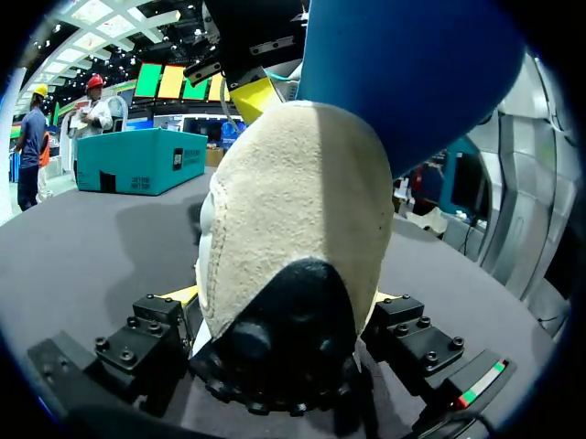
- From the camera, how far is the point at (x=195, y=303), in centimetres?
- The camera is 8.5 cm from the point at (x=195, y=303).
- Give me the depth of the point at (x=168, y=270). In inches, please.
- It's 5.7 in away.
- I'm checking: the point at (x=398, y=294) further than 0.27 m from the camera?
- no
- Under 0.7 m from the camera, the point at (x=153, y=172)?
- yes
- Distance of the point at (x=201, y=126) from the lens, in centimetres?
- The point at (x=201, y=126) sits about 400.6 cm away.
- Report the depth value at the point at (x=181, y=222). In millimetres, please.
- 243 mm from the camera.
